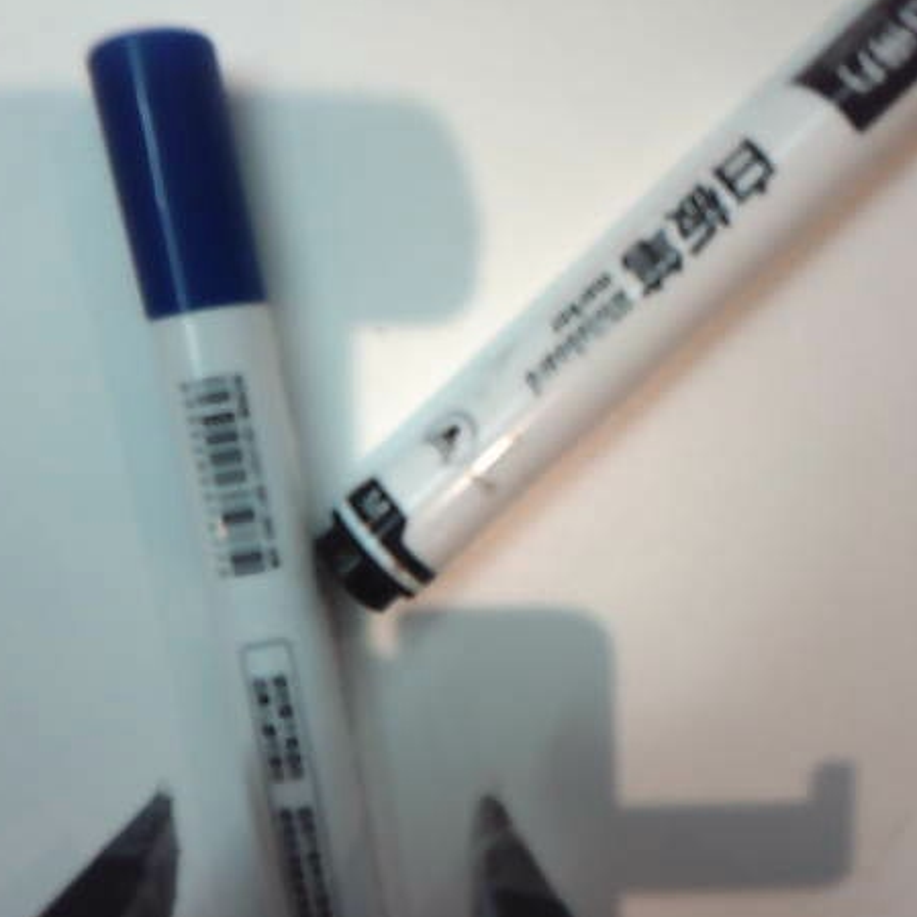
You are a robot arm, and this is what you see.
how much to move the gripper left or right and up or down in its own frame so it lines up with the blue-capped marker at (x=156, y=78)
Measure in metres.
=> 0.020 to the left, then 0.066 up
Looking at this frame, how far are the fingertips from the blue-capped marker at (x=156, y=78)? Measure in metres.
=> 0.084
